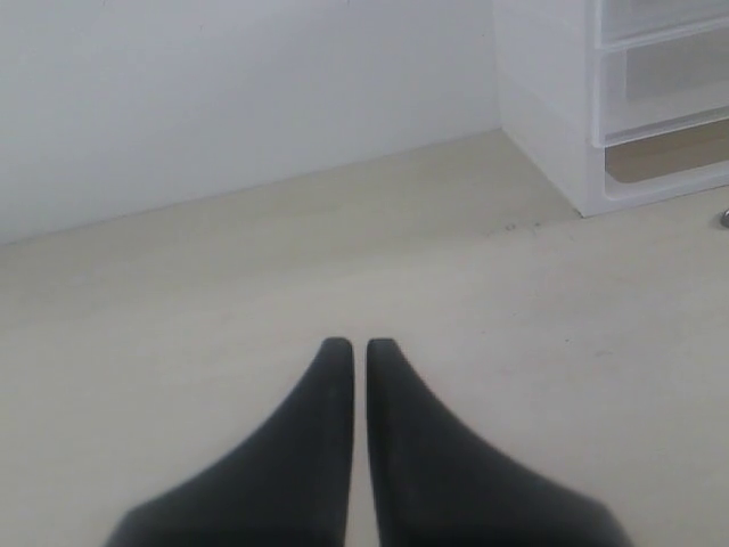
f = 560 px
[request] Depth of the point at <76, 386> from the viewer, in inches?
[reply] 13.9 in
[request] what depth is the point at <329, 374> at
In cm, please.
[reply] 9.8 cm
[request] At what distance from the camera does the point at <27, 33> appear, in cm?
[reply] 47.8 cm
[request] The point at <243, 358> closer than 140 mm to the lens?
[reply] nope
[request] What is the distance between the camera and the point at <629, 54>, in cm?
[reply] 35.6 cm
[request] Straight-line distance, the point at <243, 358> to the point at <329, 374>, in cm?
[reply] 25.5 cm
